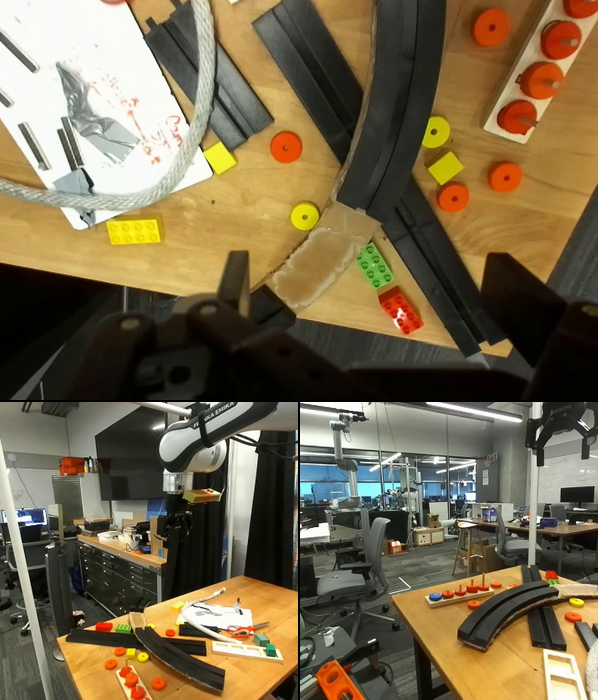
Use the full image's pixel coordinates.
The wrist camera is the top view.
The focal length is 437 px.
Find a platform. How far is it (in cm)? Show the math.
Position in the image: (532, 57)
Opposite edges: (524, 47), (568, 72)
Span in pixels = √((568 − 524)² + (72 − 47)²) = 51 px
True span ≈ 5.5 cm
Distance = focal length × true span / span in pixels = 437 × 5.5 / 51 = 47.1 cm
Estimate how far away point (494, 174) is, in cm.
52.4
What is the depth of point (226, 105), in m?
0.502
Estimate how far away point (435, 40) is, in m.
0.431
